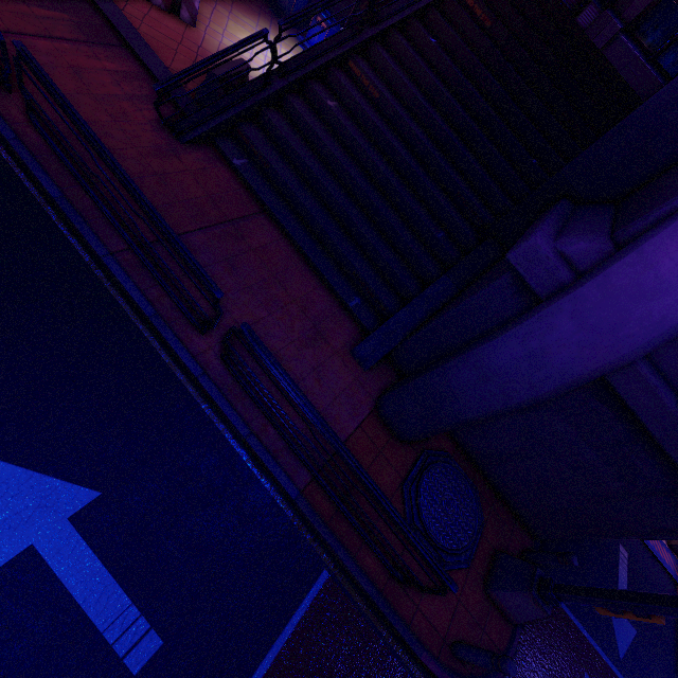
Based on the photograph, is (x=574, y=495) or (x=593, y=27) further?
(x=593, y=27)

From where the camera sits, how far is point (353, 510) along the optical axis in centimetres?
548

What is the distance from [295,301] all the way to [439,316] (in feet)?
9.78

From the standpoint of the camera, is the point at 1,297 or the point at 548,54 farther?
the point at 548,54

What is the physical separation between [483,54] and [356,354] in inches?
365

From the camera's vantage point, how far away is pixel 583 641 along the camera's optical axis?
24.5 ft

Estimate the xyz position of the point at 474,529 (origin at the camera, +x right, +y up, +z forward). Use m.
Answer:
(2.74, -3.85, 6.87)

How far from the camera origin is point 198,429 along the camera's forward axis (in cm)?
529

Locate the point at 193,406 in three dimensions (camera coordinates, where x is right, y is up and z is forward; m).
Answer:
(-2.32, -1.07, 5.40)

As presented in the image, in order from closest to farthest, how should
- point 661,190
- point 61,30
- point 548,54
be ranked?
1. point 661,190
2. point 61,30
3. point 548,54

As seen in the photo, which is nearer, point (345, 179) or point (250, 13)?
point (345, 179)

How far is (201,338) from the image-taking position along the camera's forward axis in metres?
5.77

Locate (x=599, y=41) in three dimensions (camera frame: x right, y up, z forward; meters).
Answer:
(9.63, 11.00, 12.55)

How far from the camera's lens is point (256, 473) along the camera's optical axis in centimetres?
546

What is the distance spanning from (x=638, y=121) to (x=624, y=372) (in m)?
4.68

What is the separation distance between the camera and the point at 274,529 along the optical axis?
523 cm

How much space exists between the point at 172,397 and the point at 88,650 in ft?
9.73

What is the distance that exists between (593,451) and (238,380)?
6358 mm

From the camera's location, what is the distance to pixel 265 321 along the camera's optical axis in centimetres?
658

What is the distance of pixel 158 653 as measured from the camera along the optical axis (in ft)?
13.1

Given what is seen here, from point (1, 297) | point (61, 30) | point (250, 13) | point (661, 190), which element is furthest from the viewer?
point (250, 13)

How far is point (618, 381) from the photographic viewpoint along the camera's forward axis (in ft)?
16.5

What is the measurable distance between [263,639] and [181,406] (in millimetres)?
3405
